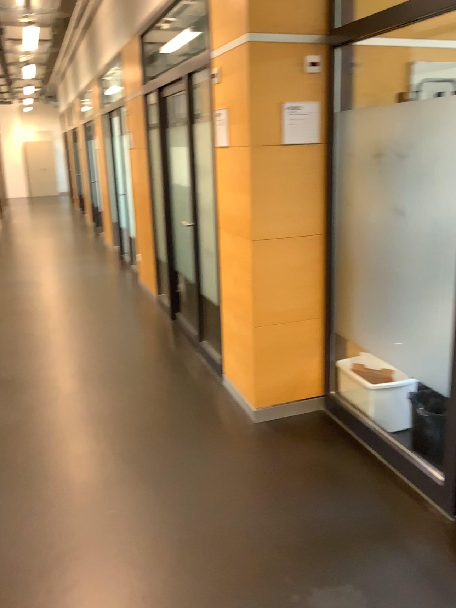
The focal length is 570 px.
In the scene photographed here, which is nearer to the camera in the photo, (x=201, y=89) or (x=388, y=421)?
(x=388, y=421)

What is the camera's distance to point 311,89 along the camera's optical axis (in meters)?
2.89

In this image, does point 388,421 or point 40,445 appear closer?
point 388,421

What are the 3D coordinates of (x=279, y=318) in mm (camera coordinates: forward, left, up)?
(3270, -296, -80)

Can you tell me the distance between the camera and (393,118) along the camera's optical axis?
8.24ft

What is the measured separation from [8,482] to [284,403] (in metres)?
1.56

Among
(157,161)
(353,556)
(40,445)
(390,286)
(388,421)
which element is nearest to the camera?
(353,556)

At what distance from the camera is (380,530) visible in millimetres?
2397

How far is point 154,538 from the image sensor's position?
2.39 metres

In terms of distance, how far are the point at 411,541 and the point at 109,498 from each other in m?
1.34

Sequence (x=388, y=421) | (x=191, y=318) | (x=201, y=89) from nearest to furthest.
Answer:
(x=388, y=421) → (x=201, y=89) → (x=191, y=318)

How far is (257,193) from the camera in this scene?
306 cm

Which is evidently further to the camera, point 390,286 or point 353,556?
point 390,286

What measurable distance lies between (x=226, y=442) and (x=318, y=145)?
5.52 feet

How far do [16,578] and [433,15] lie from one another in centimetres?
275

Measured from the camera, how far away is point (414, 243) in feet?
8.18

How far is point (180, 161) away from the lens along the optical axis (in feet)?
13.9

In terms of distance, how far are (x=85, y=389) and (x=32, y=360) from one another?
770 mm

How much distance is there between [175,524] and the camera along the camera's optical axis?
2.47 m

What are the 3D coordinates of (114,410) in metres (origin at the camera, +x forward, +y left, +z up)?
(3.53, 0.70, -0.66)

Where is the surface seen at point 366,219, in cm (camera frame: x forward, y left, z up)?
(278, -69, 42)

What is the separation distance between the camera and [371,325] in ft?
9.77

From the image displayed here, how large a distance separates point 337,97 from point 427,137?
84 cm
